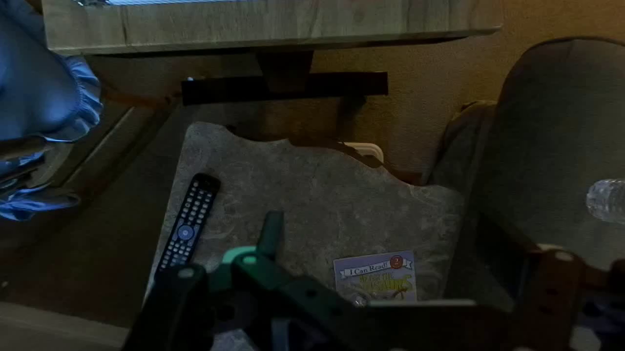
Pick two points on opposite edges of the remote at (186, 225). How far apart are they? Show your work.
Physical span ≈ 4.7 cm
Opposite edges: (175, 221), (200, 230)
Apparent span = √((200 − 175)² + (230 − 221)²) = 27 px
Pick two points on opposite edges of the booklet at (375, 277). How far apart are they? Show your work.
Physical span ≈ 15.5 cm
Opposite edges: (335, 281), (415, 275)
Apparent span = √((415 − 335)² + (281 − 275)²) = 80 px
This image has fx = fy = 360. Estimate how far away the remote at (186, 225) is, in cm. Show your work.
Depth = focal length × physical span ÷ apparent span = 360 × 4.7 ÷ 27 = 62.7 cm
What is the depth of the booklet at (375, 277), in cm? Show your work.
Depth = focal length × physical span ÷ apparent span = 360 × 15.5 ÷ 80 = 69.8 cm
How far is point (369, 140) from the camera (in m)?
1.304
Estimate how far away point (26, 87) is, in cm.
66.6
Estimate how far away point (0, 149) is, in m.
0.635
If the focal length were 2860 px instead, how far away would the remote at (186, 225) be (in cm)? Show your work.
Depth = focal length × physical span ÷ apparent span = 2860 × 4.7 ÷ 27 = 497.9 cm
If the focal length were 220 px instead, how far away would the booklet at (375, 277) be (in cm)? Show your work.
Depth = focal length × physical span ÷ apparent span = 220 × 15.5 ÷ 80 = 42.6 cm
